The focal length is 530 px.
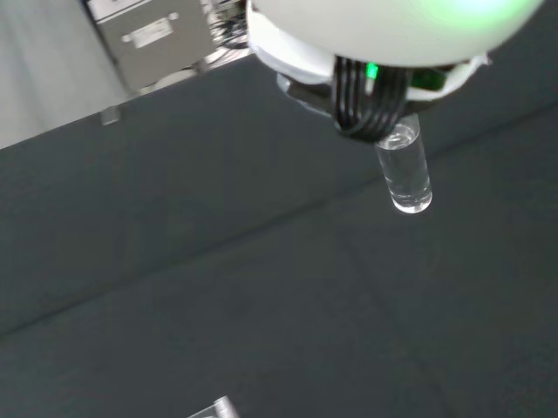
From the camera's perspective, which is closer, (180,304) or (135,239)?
(180,304)

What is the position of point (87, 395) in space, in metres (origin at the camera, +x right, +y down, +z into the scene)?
(-0.158, 0.152, 0.437)

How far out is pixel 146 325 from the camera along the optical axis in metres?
0.475

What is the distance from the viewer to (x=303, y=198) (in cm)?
54.8

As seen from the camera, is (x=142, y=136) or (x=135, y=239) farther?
(x=142, y=136)

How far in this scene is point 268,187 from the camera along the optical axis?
1.871 feet

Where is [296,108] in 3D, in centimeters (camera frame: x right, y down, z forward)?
(1.9, -12.6, 66.0)

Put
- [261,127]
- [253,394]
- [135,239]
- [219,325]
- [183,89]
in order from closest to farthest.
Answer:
[253,394], [219,325], [135,239], [261,127], [183,89]

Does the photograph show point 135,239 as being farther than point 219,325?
Yes

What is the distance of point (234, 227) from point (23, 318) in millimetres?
215

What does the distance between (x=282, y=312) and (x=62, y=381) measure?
0.633 ft

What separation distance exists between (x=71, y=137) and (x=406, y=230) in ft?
1.540

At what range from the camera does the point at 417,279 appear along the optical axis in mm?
453

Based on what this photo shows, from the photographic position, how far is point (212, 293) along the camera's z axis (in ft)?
1.593

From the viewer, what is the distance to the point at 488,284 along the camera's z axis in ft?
1.433

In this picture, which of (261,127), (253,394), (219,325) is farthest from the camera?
(261,127)

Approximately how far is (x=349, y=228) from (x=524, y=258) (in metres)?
0.152

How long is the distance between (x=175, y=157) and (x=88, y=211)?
11.7 centimetres

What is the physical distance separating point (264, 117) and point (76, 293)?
30.2 centimetres

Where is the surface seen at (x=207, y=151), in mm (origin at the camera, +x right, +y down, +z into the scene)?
(-88, -69, 635)

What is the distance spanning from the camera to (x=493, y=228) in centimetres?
47.4

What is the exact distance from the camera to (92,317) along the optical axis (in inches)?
19.45

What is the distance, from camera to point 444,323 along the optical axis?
42.0cm
